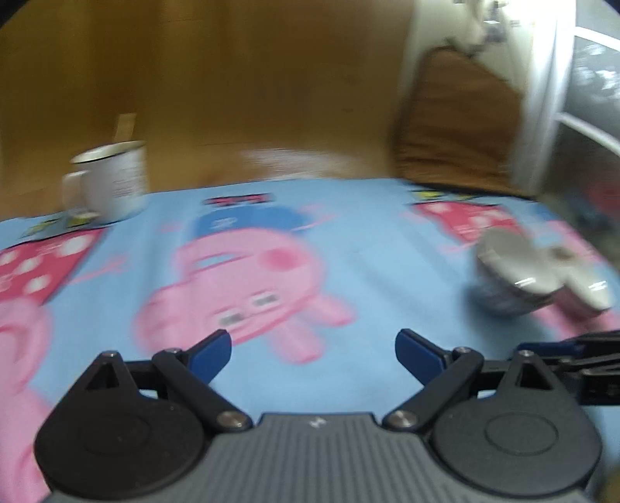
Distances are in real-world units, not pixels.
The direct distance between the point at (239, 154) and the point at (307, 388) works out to 384 mm.
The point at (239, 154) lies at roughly 429 mm from the camera.
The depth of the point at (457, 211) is 403 mm.
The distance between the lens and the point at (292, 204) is 360 mm.
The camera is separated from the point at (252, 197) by 368 mm.
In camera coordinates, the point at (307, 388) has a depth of 165 mm.
